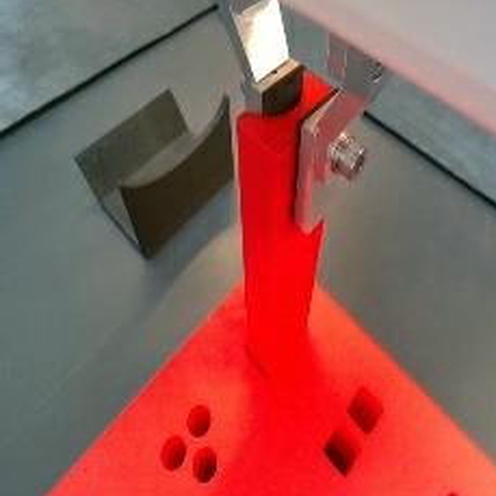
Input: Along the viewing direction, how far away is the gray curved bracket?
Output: approx. 369mm
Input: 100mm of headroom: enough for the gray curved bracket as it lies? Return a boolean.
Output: true
